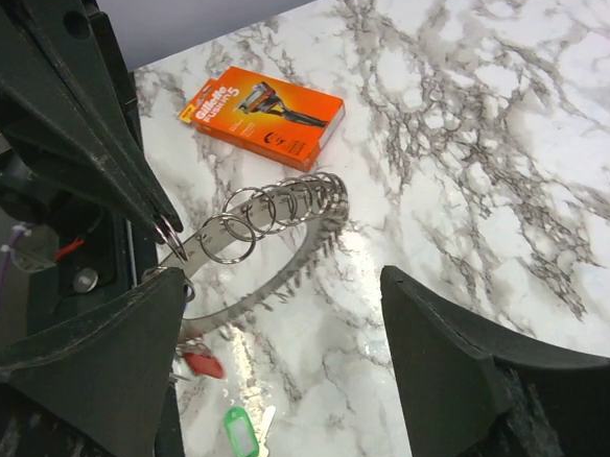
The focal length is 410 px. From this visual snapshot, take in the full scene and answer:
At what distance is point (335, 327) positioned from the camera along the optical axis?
0.400 m

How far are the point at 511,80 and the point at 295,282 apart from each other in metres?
0.354

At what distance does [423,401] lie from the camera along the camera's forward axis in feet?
0.332

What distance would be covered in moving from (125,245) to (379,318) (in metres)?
0.310

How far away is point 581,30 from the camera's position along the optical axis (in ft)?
1.659

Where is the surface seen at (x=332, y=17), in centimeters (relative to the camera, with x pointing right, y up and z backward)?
(4.1, 31.3, -60.0)

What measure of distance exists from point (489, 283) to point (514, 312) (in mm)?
33

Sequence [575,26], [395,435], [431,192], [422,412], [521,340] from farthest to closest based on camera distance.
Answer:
[575,26], [431,192], [395,435], [422,412], [521,340]

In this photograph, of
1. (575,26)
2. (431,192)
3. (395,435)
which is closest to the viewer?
(395,435)

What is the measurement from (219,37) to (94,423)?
26.79 inches

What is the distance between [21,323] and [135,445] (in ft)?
1.518

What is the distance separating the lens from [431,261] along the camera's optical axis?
411mm

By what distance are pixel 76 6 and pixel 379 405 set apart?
0.354 meters

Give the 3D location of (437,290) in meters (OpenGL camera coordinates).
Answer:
(0.127, -0.060, -0.398)

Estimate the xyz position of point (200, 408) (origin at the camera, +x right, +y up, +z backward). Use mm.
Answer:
(-100, -172, -389)

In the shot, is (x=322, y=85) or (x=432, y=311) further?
(x=322, y=85)

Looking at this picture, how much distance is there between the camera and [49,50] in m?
0.136

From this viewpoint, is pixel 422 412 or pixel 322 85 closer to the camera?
pixel 422 412

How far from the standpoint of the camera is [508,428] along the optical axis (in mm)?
62

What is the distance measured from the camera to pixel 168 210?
157 mm

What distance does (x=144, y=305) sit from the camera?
110 millimetres

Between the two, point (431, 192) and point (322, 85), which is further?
point (322, 85)

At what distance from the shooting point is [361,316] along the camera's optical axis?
0.400m
